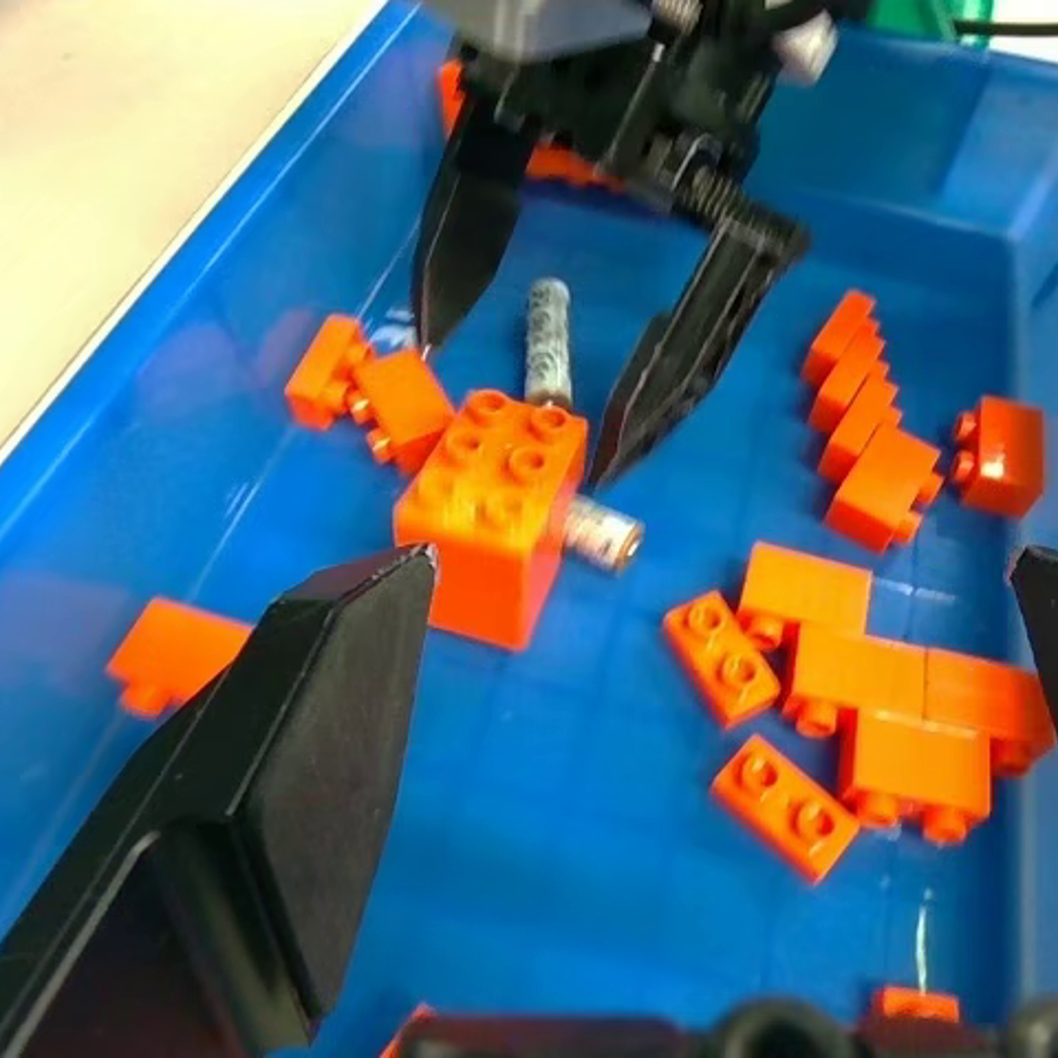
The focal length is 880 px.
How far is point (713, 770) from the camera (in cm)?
18.7
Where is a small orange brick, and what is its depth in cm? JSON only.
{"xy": [721, 660], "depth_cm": 19.3}
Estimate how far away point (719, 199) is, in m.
0.199
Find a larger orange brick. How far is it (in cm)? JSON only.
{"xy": [794, 589], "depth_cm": 19.8}
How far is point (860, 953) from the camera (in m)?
0.169
